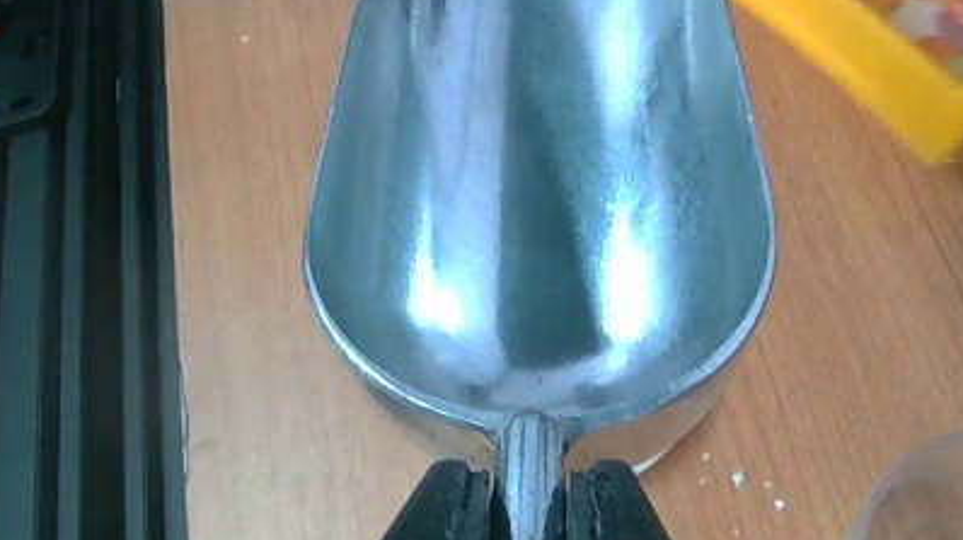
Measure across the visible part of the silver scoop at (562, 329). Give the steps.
True size ≈ 4.7 cm
Edge pixels: (361, 373), (770, 285)
Size in the image = √((770 - 361)² + (373 - 285)²) = 418 px
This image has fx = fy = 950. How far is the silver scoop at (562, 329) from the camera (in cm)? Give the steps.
Distance = focal length · true size / size in the image = 950 · 4.7 / 418 = 10.7 cm
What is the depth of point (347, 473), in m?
0.345
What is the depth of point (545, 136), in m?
0.122
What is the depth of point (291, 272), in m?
0.387
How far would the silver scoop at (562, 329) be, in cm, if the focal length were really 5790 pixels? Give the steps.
Distance = focal length · true size / size in the image = 5790 · 4.7 / 418 = 65.1 cm
